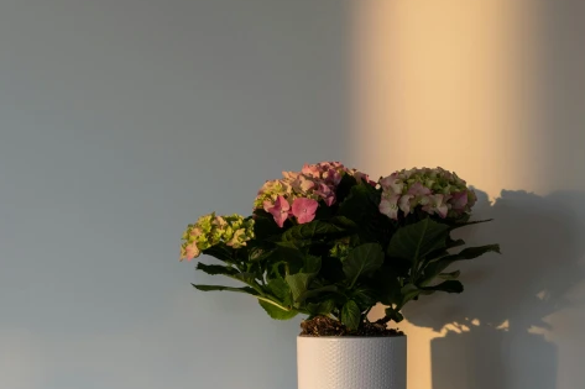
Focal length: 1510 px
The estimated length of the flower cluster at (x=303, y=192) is 14 cm.
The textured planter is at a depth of 195 cm.
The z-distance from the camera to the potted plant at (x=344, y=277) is 195 cm.
